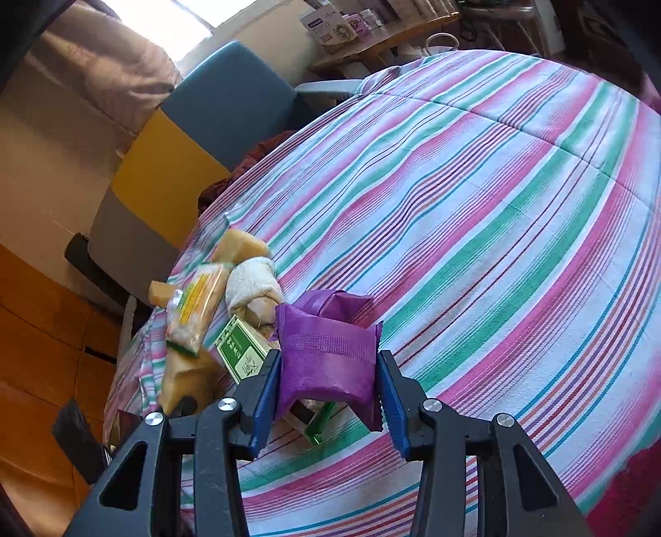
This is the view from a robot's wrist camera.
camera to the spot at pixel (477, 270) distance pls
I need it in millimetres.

141 millimetres

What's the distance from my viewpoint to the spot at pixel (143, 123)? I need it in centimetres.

63.4 centimetres

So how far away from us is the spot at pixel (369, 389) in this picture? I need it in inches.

3.9 inches

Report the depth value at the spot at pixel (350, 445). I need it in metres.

0.138 metres

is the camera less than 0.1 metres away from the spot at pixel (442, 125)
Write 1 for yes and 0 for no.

0

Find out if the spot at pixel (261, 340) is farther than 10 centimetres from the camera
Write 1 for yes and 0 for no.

1

